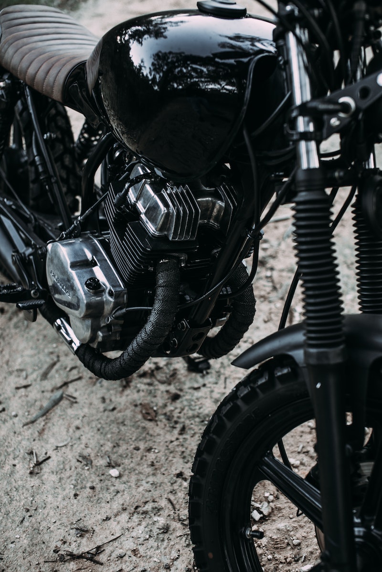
depth at the wheel spoke at (293, 488): 1.50 metres.
sensor-to-black heat wrap at (145, 334) distance: 1.68 metres.
depth separation the black fuel tank at (179, 86) to pixel (74, 413): 0.72 metres.
the polished aluminum engine cover depth from viewpoint: 1.76 metres.
the motorcycle engine at (135, 252) camera range: 1.68 metres.
